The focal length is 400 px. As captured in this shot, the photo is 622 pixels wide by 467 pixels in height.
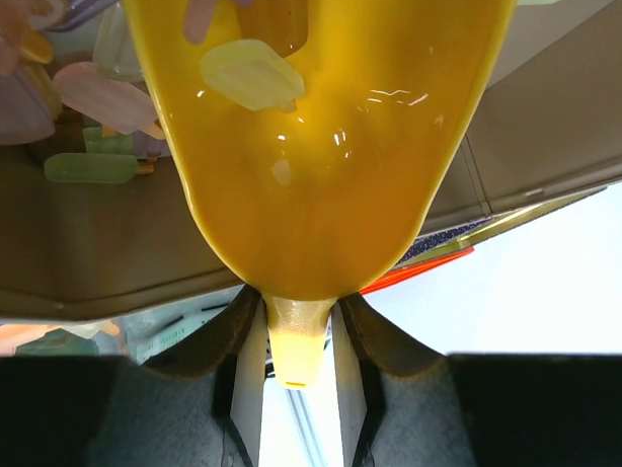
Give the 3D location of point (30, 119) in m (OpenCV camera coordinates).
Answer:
(-0.084, -0.034, 0.116)

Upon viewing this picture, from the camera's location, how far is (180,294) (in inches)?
6.56

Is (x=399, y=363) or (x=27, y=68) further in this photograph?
(x=27, y=68)

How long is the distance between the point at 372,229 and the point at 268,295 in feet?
0.117

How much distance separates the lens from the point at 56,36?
9.7 cm

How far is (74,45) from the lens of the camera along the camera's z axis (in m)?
0.099

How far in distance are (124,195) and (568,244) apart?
1.989 ft

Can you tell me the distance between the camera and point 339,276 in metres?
0.115

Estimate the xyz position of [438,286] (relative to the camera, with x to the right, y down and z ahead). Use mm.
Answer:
(223, 93, 697)

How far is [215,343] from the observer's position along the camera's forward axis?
0.297 ft

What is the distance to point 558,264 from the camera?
579 mm

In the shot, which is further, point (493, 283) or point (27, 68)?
point (493, 283)

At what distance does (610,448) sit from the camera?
1.18 inches

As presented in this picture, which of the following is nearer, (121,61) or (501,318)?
(121,61)

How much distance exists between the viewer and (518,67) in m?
0.190

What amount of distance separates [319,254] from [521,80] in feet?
0.506

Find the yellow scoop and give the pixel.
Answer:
[317,165]

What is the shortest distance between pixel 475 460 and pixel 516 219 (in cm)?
45.3
